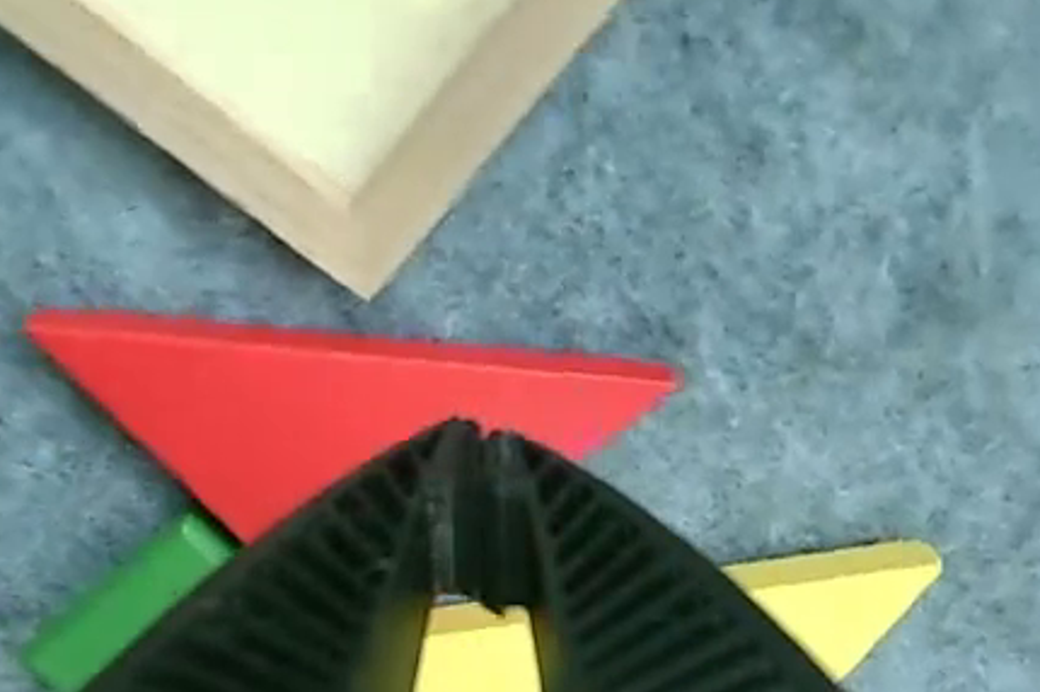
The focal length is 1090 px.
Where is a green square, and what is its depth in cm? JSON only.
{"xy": [117, 618], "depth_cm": 17.0}
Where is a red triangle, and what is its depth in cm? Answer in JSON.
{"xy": [310, 395], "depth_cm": 16.1}
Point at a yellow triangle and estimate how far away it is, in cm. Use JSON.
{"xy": [828, 606], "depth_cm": 17.5}
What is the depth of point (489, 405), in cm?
16.4
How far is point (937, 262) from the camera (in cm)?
17.0
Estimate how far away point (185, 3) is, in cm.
15.1
